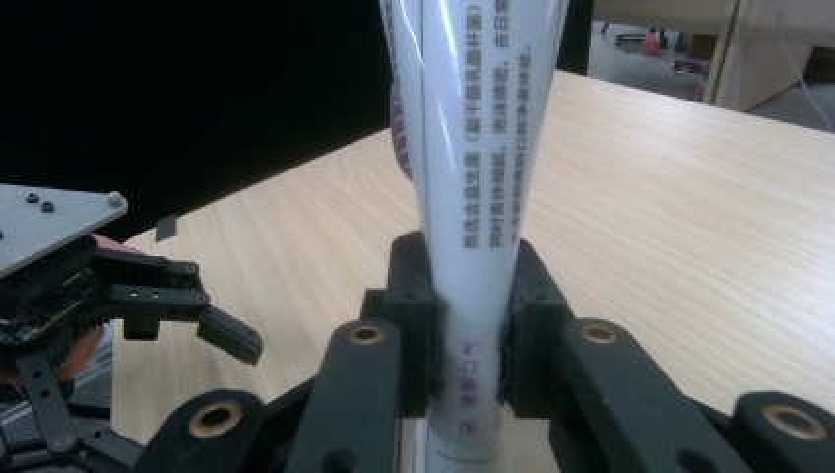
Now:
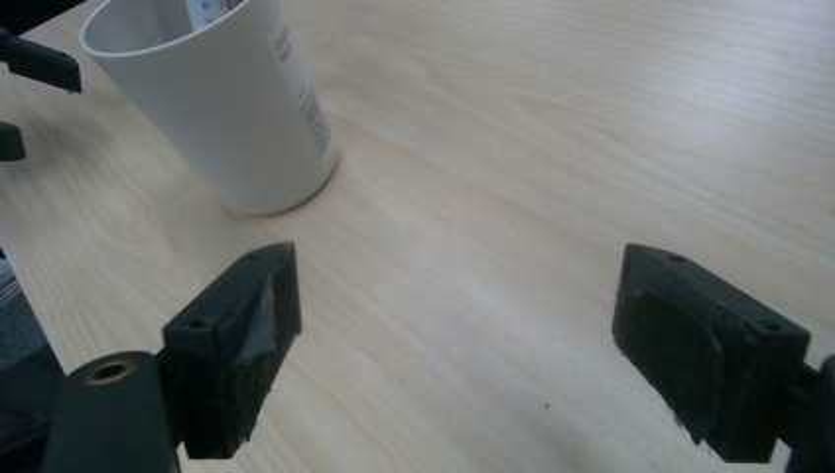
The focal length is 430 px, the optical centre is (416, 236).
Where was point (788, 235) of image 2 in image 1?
out of view
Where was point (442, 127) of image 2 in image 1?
out of view
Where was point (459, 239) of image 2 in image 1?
out of view
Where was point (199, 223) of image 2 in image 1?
out of view
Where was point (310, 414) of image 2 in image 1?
out of view
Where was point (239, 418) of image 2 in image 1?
on the gripper
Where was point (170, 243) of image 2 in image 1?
out of view
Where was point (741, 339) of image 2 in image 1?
on the gripper
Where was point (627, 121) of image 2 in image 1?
out of view
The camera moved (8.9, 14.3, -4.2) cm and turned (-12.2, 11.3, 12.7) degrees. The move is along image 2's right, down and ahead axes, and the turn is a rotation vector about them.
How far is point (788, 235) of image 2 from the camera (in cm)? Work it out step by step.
In image 1: out of view, so can't triangulate
Depth ≈ 16.9 cm
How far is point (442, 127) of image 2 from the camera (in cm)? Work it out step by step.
In image 1: out of view, so can't triangulate
Depth ≈ 24.3 cm
